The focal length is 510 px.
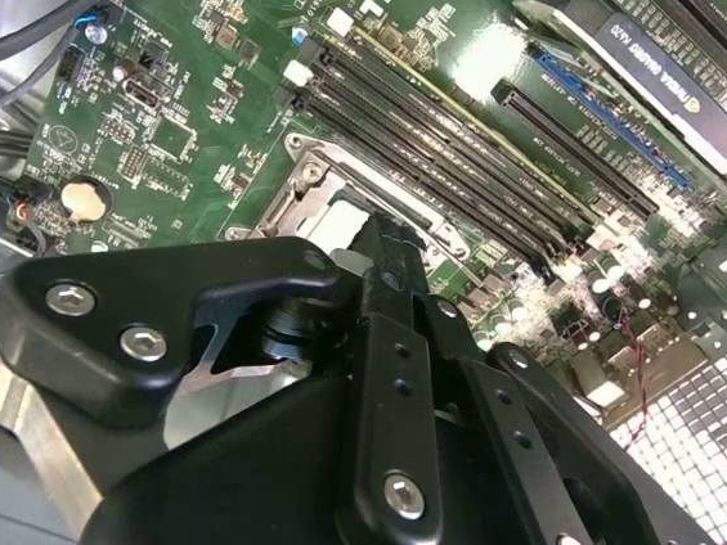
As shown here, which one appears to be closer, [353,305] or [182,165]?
[353,305]

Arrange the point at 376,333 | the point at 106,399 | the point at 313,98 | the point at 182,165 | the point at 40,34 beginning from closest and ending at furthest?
the point at 106,399 → the point at 376,333 → the point at 40,34 → the point at 313,98 → the point at 182,165

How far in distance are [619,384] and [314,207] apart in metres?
0.179

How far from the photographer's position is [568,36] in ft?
0.473

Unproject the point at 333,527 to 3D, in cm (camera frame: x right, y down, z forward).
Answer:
(-0.4, 3.1, 6.2)

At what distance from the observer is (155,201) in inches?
9.30

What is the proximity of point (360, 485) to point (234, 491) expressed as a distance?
15mm

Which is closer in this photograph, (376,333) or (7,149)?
(376,333)

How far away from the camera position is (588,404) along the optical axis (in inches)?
10.44

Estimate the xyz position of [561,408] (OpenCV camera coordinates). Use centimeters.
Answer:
(4.1, 2.8, 10.7)

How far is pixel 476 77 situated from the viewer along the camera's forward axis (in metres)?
0.206

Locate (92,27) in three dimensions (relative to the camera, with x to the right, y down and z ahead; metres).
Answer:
(-0.105, -0.095, 0.194)

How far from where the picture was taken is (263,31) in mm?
197

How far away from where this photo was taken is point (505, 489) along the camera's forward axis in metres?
0.073

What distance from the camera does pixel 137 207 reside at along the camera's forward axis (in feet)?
0.780

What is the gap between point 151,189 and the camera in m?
0.233

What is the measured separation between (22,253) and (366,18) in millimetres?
195

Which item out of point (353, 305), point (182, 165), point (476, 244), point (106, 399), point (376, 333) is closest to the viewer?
point (106, 399)

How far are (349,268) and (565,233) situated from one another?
0.482 ft

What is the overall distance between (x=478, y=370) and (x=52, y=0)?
223 mm

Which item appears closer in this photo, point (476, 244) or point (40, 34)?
point (40, 34)

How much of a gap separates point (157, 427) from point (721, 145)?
165 millimetres

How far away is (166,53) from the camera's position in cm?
20.1
